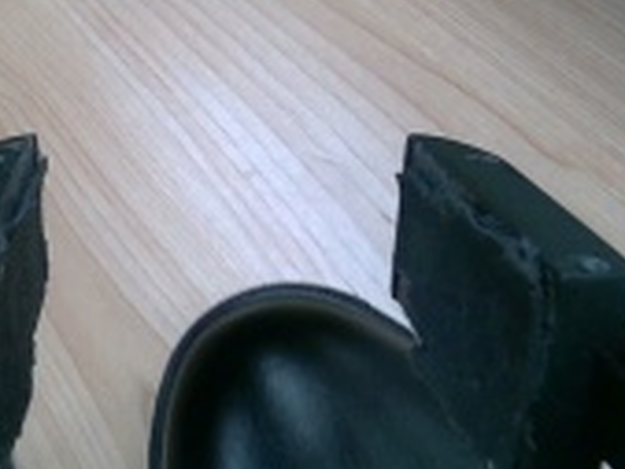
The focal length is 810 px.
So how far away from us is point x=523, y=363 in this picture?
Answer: I'd say 8.2 cm.
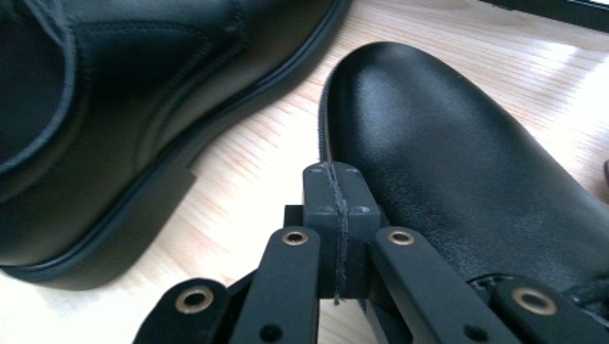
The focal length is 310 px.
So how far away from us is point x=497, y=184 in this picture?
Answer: I'd say 10.0 cm.
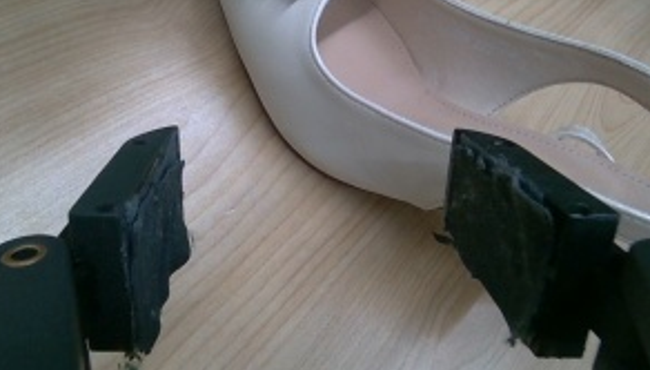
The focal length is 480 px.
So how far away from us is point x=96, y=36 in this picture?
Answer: I'd say 16.4 cm.
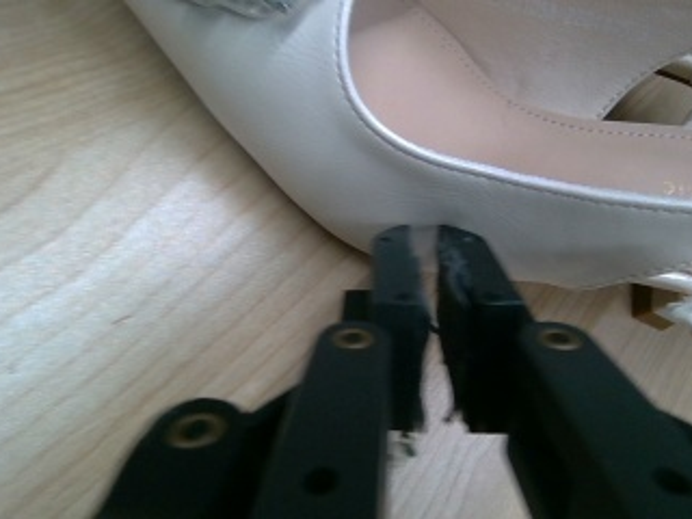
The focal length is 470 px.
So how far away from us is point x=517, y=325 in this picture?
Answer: I'd say 7.4 cm.
